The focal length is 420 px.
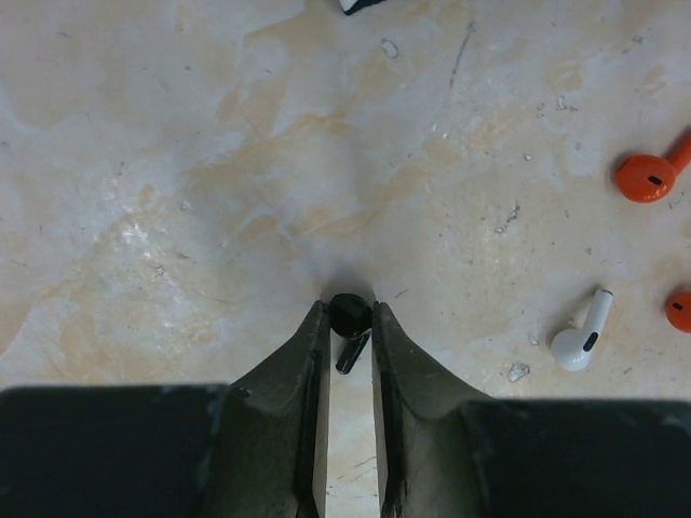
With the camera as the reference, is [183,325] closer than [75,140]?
No

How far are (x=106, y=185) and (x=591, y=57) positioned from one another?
0.157 m

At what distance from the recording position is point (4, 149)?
0.125 meters

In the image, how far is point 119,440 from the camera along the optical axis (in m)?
0.032

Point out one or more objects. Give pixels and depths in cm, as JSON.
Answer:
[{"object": "white earbud", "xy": [581, 334], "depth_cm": 15.3}, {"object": "black earbud", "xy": [350, 319], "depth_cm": 14.8}]

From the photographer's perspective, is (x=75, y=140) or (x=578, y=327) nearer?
(x=75, y=140)

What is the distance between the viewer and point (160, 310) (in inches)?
5.79

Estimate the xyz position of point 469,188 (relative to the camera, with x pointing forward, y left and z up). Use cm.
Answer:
(14.1, -4.0, 2.4)

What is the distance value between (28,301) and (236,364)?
0.073m

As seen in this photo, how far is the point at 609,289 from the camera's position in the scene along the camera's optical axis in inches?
6.29

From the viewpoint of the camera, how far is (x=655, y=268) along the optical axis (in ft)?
0.519

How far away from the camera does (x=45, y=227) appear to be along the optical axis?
0.134 m

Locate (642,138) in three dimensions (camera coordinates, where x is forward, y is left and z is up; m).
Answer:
(0.140, -0.098, 0.041)

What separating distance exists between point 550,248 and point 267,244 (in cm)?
10.0

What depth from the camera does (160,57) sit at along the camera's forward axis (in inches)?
4.73

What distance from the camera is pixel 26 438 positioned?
3.2cm

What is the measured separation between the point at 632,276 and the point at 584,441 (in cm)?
15.5

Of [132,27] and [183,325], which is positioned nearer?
[132,27]
